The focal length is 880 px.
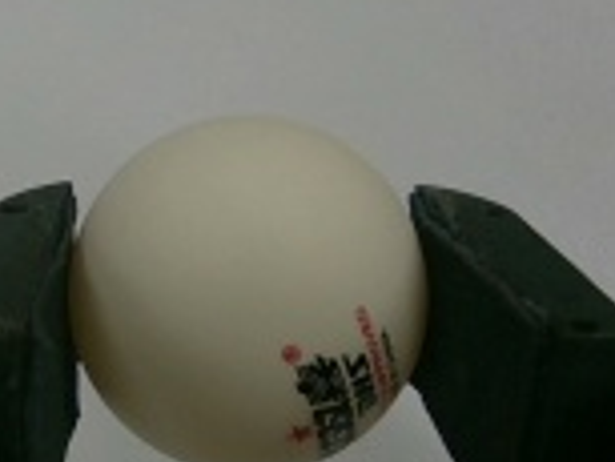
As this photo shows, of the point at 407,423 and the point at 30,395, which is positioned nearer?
the point at 30,395

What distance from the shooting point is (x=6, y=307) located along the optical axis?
0.237 ft

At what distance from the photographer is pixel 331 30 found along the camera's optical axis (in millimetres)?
263

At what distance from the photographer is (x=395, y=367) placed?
0.09 meters

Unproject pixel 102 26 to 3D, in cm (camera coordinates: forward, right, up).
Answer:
(24.1, -5.8, 5.8)

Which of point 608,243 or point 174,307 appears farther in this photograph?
point 608,243

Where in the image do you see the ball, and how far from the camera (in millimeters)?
(247, 291), 80 millimeters

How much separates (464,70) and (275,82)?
0.06 meters

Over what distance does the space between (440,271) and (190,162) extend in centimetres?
2.7

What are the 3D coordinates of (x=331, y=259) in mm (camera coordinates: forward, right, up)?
(83, 2, -3)

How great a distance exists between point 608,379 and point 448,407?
0.78 inches

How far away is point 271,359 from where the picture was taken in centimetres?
8.0

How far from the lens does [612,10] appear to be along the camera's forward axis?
0.30 metres

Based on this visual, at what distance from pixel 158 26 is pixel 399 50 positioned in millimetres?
72

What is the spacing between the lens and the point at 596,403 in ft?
0.25

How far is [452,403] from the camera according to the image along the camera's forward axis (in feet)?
0.30

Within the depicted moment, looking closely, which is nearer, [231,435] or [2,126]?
[231,435]

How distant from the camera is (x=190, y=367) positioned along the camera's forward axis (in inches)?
3.17
